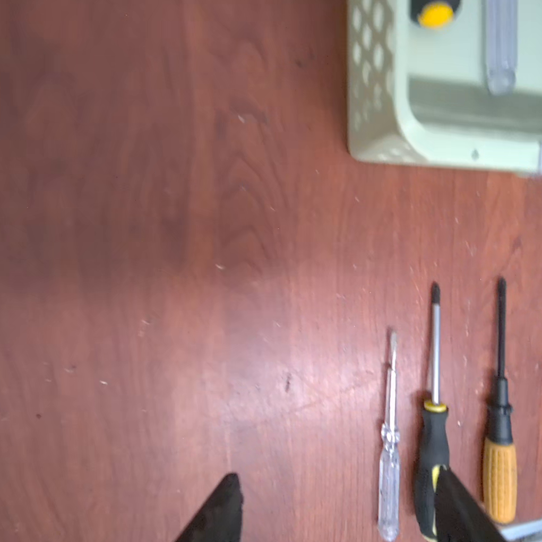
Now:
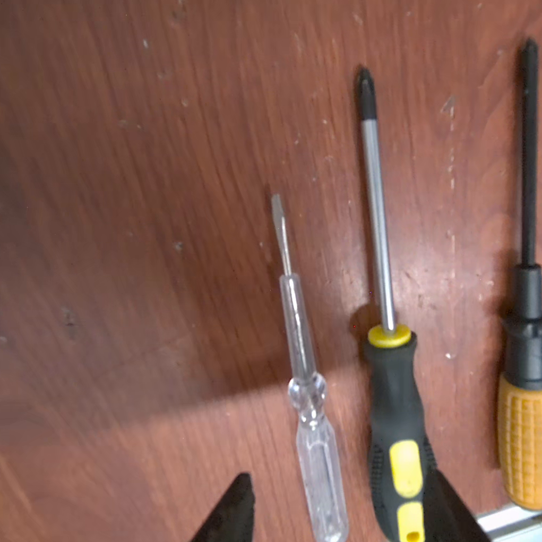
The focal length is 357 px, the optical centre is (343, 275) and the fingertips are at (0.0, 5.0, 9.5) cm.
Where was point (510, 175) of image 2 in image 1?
[493, 332]
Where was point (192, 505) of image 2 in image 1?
[312, 502]
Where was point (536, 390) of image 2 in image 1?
[505, 445]
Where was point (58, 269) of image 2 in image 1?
[292, 356]
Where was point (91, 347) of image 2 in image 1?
[293, 396]
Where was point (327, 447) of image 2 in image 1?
[397, 468]
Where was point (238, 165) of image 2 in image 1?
[378, 316]
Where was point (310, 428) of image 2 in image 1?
[389, 454]
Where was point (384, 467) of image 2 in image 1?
[428, 481]
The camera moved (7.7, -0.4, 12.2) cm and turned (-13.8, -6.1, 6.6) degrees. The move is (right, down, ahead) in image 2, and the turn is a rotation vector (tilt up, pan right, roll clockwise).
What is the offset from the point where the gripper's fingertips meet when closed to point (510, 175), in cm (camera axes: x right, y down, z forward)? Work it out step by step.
In image 1: (493, 332)
Lens distortion: small, but non-square pixels can throw off triangulation
Depth by eye ≈ 12.1 cm
Right of the camera ≈ 5.7 cm
Down from the camera ≈ -3.2 cm
Offset = (right, down, depth) - fingertips = (5.7, -3.2, 12.1) - (0.0, 5.0, 9.5) = (5.7, -8.2, 2.6) cm
Would the fingertips close on that exact spot? no
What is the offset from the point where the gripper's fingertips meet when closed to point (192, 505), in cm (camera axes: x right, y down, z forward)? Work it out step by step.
In image 1: (312, 502)
Lens distortion: small
Without the rotation = (312, 502) rotated by (13.8, 6.1, -6.6) degrees = (370, 395)
Disparity in x = 370 - 192 = 178 px
Pixels from centre = 370 - 343 = 27 px
Depth = (focal length · move right - pixels from centre · move ahead) / disparity = (357 · 7.7 - 27 · 12.2) / 178 = (2748.9 - 329.4) / 178 = 2419.5 / 178 = 13.6 cm
Right of the camera ≈ -5.8 cm
Down from the camera ≈ 8.2 cm
Offset = (right, down, depth) - fingertips = (-5.8, 8.2, 13.6) - (0.0, 5.0, 9.5) = (-5.8, 3.2, 4.1) cm
Would the fingertips close on that exact spot? no
